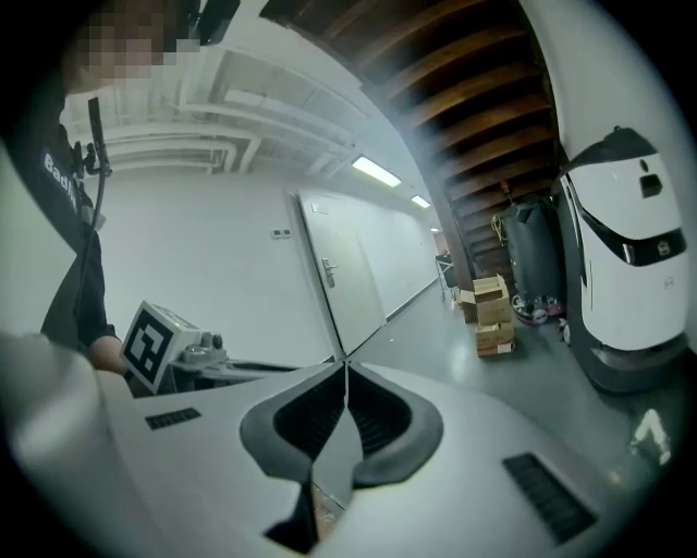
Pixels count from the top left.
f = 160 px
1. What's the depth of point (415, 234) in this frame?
401 cm
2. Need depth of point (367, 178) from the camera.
276 cm
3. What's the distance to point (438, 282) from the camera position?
433 cm
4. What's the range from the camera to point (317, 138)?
134 cm
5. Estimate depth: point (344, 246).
212 cm
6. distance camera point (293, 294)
156 cm
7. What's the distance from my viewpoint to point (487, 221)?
153 cm
